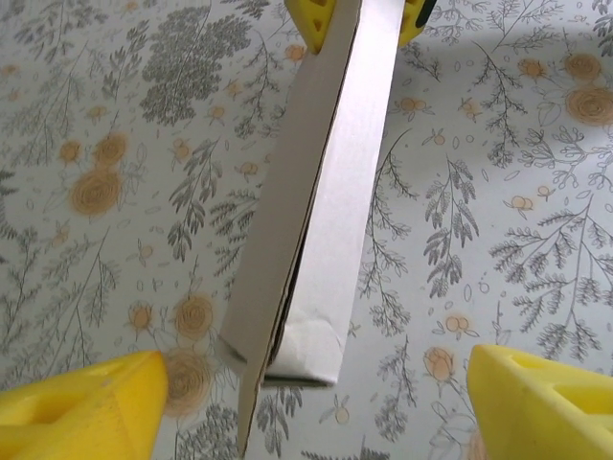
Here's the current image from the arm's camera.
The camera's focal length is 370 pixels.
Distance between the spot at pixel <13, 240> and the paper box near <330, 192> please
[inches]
That's roughly 11.6 inches.
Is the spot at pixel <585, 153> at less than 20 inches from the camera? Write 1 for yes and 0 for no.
1
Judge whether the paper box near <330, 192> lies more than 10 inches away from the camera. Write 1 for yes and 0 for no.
0
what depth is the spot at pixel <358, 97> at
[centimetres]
It's 14.7 centimetres away.
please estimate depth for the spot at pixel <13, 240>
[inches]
Looks like 11.6 inches.
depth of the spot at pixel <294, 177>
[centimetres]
The spot at pixel <294, 177> sits about 15.7 centimetres away.
